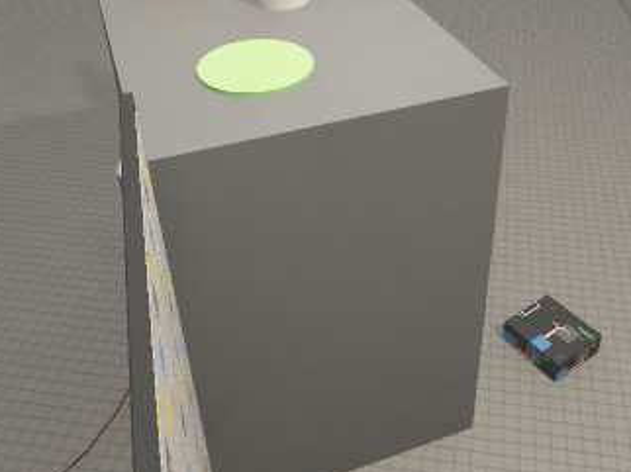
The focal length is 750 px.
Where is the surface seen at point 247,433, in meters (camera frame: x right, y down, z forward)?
(-0.059, 0.174, 0.695)

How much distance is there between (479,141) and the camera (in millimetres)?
574

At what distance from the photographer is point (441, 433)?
802 mm

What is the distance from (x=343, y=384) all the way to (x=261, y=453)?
10.1 centimetres

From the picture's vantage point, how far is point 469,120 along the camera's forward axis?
1.831 ft

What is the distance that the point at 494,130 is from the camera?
57.2cm

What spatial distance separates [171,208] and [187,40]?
18.7 cm

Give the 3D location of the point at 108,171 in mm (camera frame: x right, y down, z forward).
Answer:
(-331, -106, 1222)

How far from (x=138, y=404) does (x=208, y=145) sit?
10.17 inches

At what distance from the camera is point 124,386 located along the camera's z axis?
88.7 cm

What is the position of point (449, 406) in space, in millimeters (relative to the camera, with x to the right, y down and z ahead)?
(137, 172, 777)

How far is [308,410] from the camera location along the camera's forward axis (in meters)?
0.70

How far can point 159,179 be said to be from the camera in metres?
0.50

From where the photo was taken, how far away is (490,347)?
89.7cm

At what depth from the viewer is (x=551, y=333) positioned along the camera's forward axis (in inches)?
34.11
